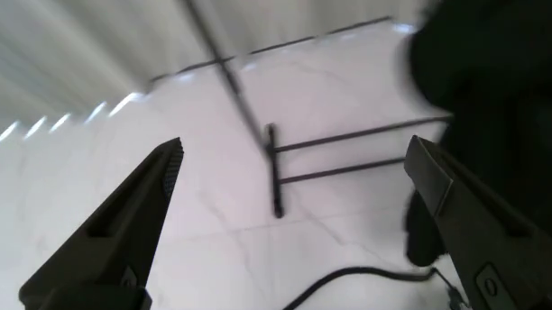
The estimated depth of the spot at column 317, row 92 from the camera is 51.7 inches.
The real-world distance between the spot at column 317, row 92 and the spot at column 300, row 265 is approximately 28.9 inches.
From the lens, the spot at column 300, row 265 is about 38.4 inches away.
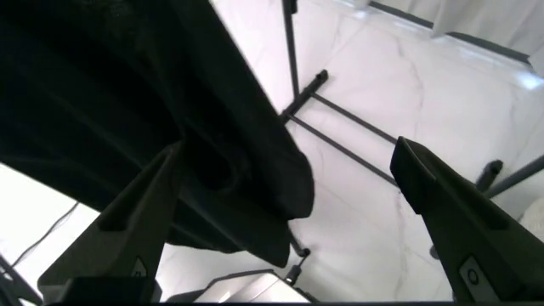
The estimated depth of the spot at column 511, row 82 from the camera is 42.4 inches.
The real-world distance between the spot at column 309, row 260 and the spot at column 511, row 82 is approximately 41.4 inches.
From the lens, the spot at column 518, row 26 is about 41.2 inches away.
